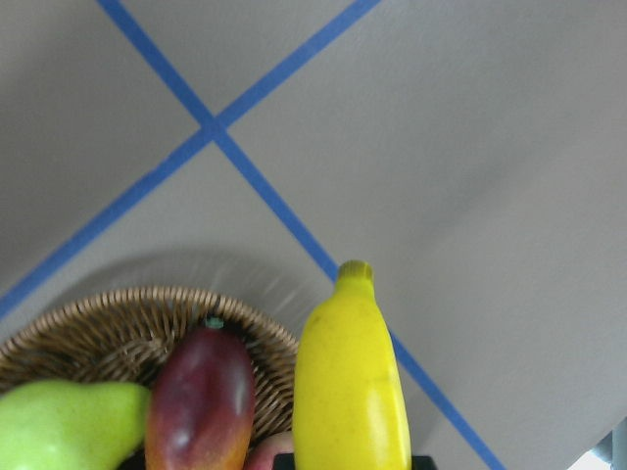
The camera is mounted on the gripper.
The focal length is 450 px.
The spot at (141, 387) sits 27.6 centimetres from the camera.
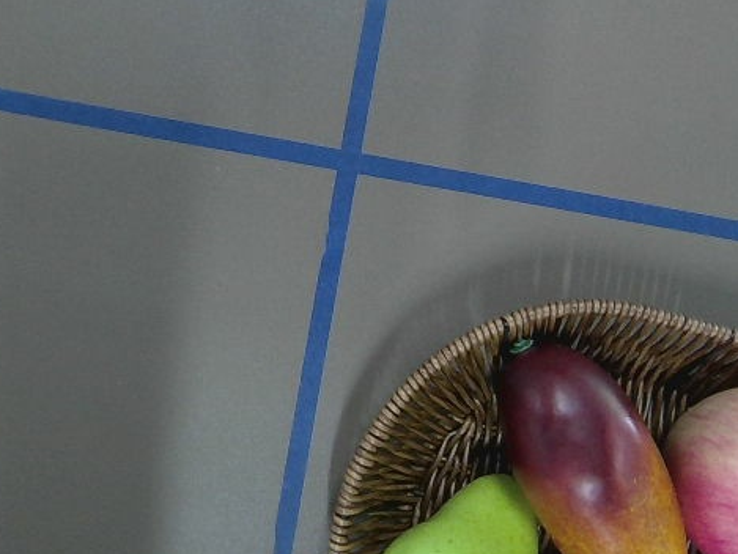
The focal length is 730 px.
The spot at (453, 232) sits 35.7 centimetres from the camera.
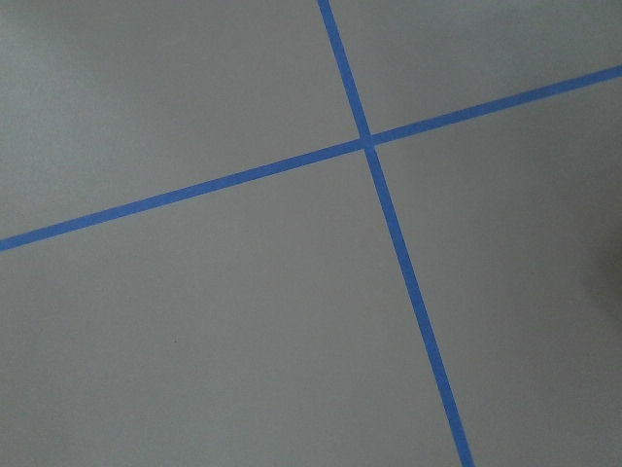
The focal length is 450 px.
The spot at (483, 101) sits 40.2 centimetres from the camera.
